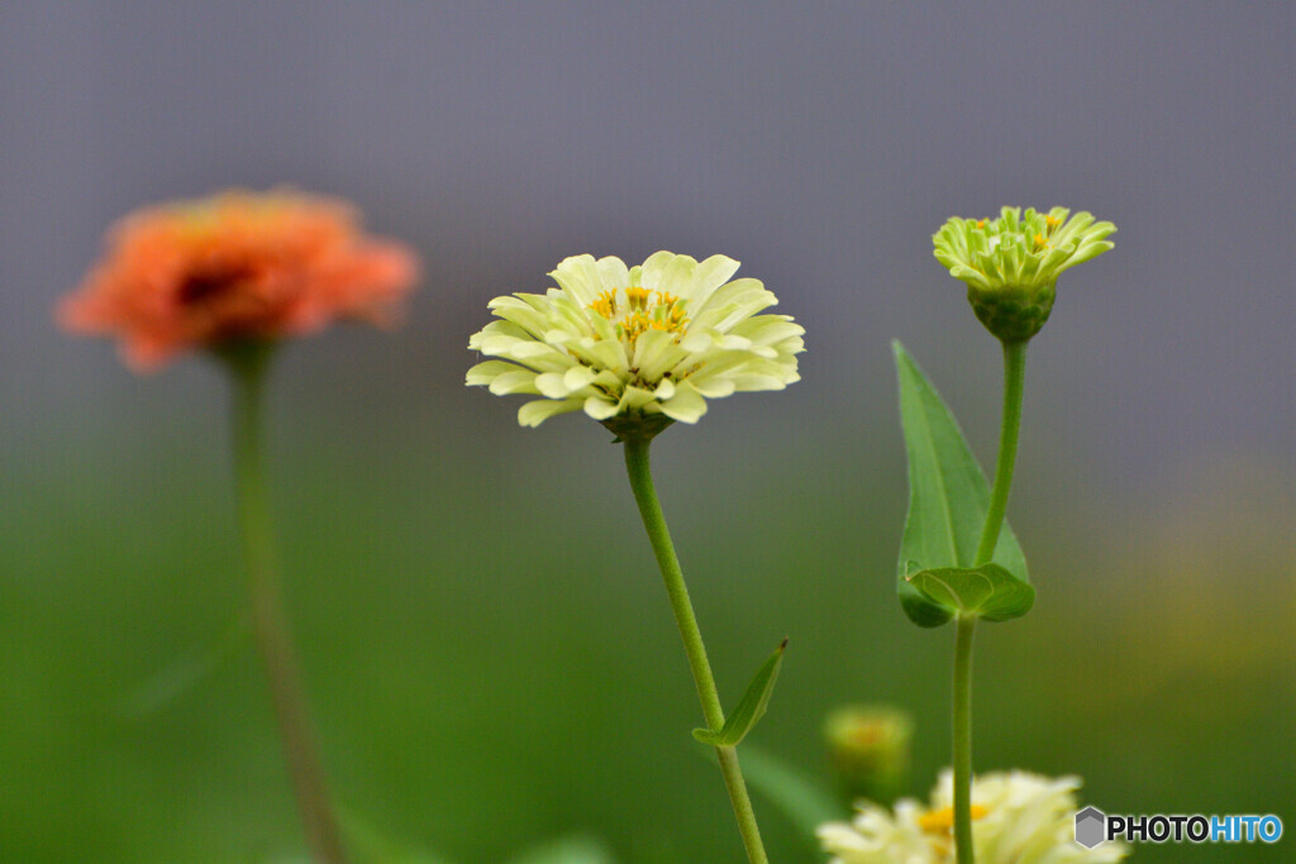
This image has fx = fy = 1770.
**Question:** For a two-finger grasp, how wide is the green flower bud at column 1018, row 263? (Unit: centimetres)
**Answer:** I'd put it at 2.9 cm.

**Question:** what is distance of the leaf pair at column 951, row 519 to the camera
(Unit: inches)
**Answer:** Looks like 12.9 in.

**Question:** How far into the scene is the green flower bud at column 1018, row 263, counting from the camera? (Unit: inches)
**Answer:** 11.9 in, roughly.

